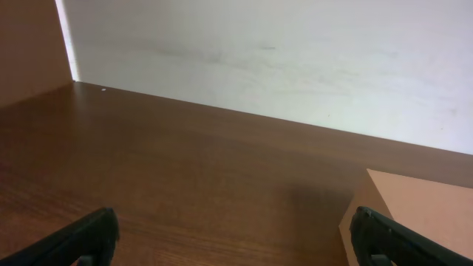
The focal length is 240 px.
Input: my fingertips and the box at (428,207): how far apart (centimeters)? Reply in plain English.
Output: The box at (428,207) sits 24.7 centimetres from the gripper's fingertips.
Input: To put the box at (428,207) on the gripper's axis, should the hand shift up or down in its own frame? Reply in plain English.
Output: In the gripper's frame, pointing straight at the box at (428,207) requires the gripper to move down.
